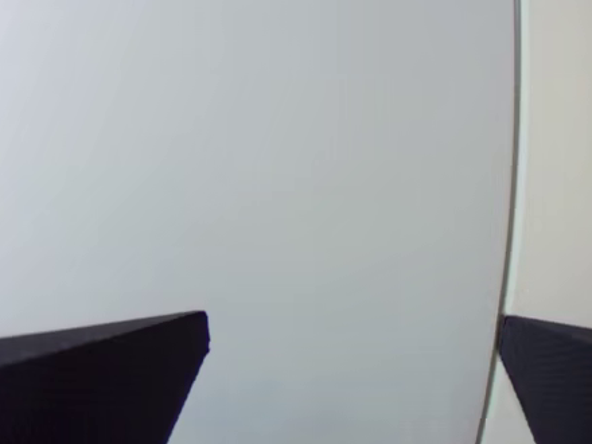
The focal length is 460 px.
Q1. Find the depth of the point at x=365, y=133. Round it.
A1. 49cm.

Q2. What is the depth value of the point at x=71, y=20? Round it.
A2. 41cm.

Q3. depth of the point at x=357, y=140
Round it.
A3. 49cm.

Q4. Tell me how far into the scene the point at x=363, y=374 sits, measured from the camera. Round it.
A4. 51cm.

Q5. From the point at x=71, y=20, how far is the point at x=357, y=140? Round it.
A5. 34cm.

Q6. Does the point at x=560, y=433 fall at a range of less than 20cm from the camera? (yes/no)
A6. Yes.

